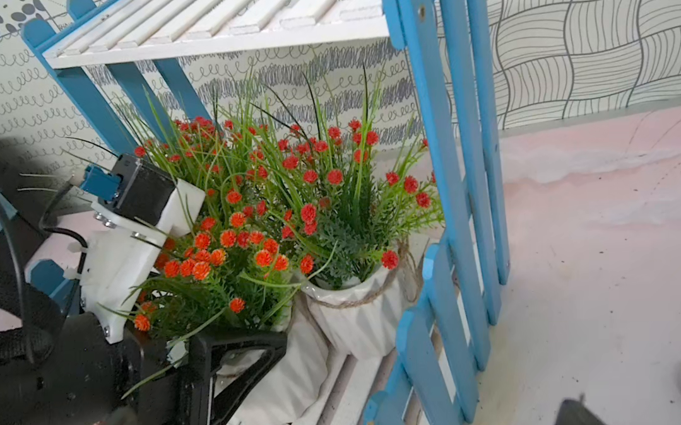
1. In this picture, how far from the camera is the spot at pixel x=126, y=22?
around 275 millimetres
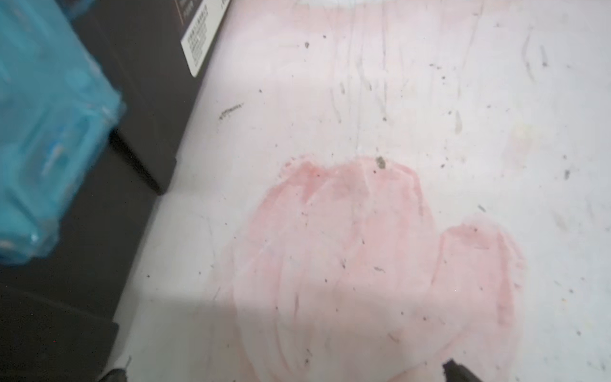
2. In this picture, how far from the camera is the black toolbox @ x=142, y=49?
around 112 millimetres
